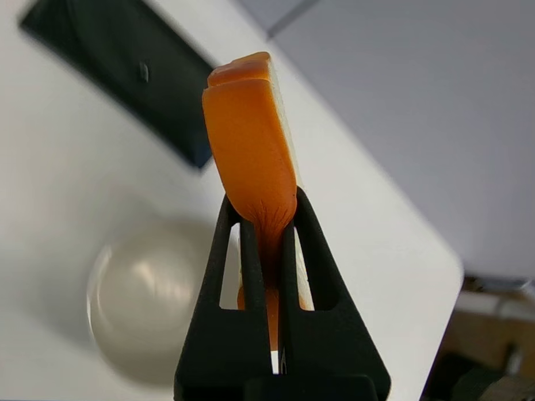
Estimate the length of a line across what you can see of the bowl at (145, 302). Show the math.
True size ≈ 11.5 cm
Edges: (119, 373), (162, 220)
Size in the image = √((162 - 119)² + (373 - 220)²) = 159 px
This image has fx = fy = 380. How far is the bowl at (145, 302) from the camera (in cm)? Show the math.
Distance = focal length · true size / size in the image = 380 · 11.5 / 159 = 27.5 cm
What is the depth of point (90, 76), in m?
0.29
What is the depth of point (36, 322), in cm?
25.8
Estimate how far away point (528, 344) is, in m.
1.65
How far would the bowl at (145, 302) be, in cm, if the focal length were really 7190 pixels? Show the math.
Distance = focal length · true size / size in the image = 7190 · 11.5 / 159 = 520.0 cm
